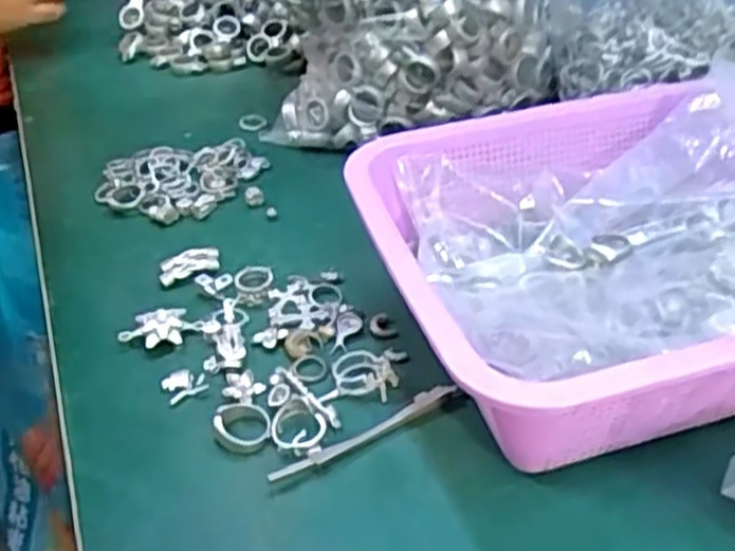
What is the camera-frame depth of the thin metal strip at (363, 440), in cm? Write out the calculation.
Edge pixels: (269, 482), (457, 386)
Real size across the line of sight ~ 10.1 cm
Apparent size = sqrt((457 - 269)**2 + (482 - 386)**2) = 211 px
Focal length ~ 820 px
Depth = focal length * real size / apparent size = 820 * 10.1 / 211 = 39.3 cm
